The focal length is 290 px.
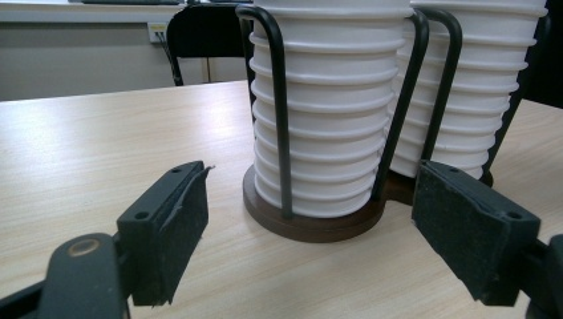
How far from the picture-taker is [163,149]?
28.5 cm

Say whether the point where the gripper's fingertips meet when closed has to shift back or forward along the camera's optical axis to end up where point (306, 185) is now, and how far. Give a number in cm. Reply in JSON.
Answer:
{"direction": "forward", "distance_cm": 6.1}

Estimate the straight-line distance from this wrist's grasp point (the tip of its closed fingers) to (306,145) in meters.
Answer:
0.050

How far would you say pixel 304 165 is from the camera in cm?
16.7

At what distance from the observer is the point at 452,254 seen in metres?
0.082

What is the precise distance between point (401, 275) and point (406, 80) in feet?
0.362

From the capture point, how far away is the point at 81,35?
127.1cm

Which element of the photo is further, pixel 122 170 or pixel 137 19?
pixel 137 19

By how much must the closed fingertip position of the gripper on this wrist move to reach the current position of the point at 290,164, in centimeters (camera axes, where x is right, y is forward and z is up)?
(-0.5, 5.4, 0.5)

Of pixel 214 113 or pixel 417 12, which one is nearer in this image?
pixel 417 12

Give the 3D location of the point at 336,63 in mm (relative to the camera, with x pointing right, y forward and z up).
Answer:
(26, 137, 46)

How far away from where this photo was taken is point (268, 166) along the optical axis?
0.181 m

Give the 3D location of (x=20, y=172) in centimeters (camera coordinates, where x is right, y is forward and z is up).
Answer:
(-22.1, 24.1, -1.0)

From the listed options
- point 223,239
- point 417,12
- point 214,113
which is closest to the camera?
point 417,12

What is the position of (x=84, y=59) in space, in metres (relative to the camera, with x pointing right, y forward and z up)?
(-0.911, 1.316, 0.464)

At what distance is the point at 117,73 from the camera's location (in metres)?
1.395

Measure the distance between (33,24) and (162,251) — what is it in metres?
1.627

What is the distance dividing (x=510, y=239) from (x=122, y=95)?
48.2 cm

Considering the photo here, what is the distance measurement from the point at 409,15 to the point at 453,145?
9.6 cm

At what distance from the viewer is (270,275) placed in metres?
0.160

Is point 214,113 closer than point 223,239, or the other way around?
point 223,239

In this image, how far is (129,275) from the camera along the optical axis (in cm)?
6.3

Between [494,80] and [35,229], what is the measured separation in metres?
0.305

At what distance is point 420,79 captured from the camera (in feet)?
0.617

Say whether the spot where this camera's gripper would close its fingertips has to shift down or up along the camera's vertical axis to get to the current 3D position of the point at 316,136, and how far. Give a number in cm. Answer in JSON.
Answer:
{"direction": "up", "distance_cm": 2.0}

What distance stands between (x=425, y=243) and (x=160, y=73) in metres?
1.545

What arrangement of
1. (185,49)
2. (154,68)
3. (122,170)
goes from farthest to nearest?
(154,68)
(185,49)
(122,170)
